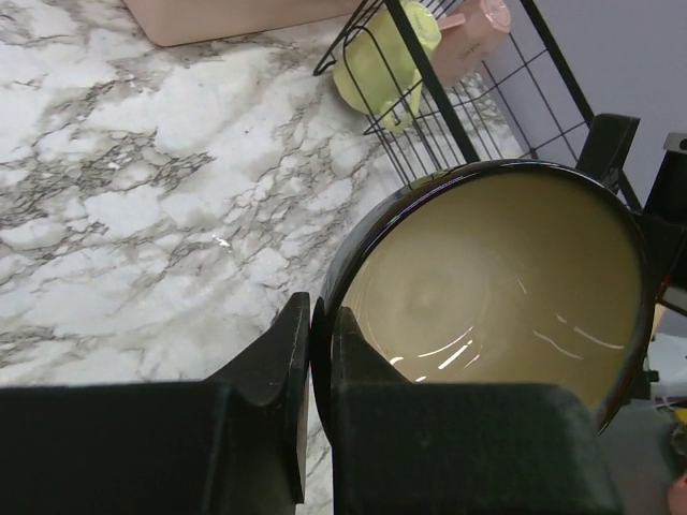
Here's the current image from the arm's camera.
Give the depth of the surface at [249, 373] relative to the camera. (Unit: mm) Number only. 78
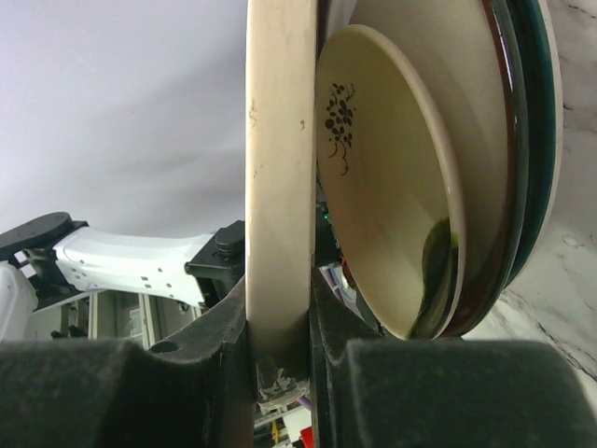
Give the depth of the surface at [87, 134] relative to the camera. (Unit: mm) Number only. 512
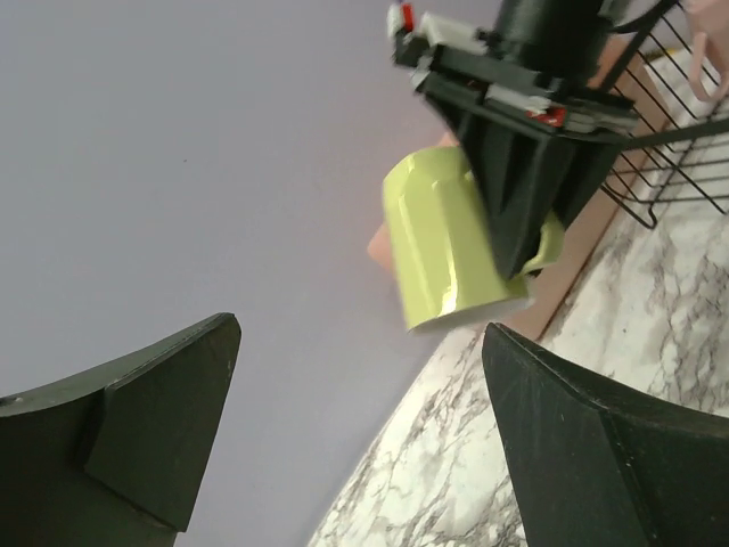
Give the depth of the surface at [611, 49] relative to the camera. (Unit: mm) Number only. 543
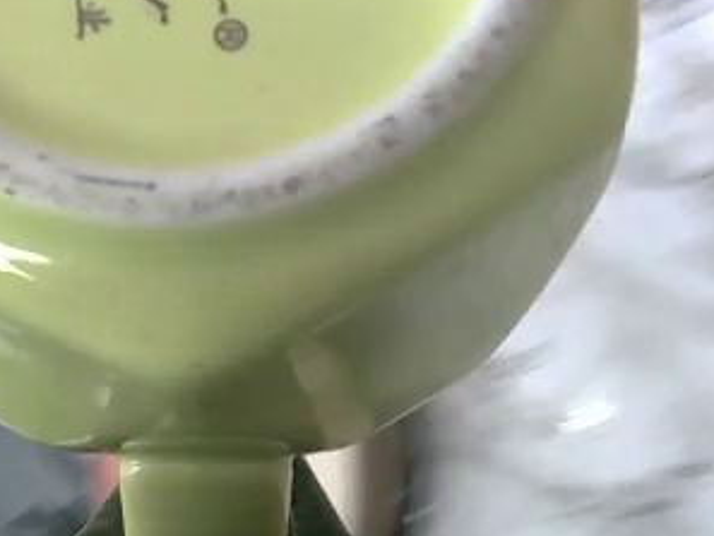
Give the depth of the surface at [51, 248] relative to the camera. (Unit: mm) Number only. 70
